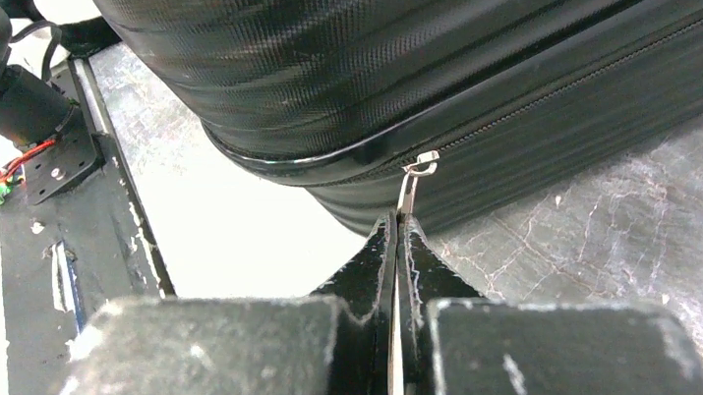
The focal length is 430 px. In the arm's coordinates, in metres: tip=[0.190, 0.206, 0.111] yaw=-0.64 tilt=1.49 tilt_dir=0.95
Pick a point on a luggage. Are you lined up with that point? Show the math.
Luggage: pixel (356, 51)
Going straight down, the gripper lands at: (450, 307)
Error right in the image ≈ 0.004 m
Error up in the image ≈ 0.025 m
Image right, in the arm's axes = (cos(yaw), sin(yaw)) = (cos(-0.64), sin(-0.64)) = (0.802, -0.597)
Image up, in the arm's axes = (-sin(yaw), cos(yaw)) = (0.597, 0.802)
Move = error right · image right + error up · image up = 0.004 · (0.802, -0.597) + 0.025 · (0.597, 0.802) = (0.018, 0.018) m
New position = tip + move = (0.190, 0.206) + (0.018, 0.018) = (0.208, 0.224) m
Length of the move = √(0.018² + 0.018²) = 0.025 m
Lined up (within 0.02 m)? 0.025 ≥ 0.02, so no
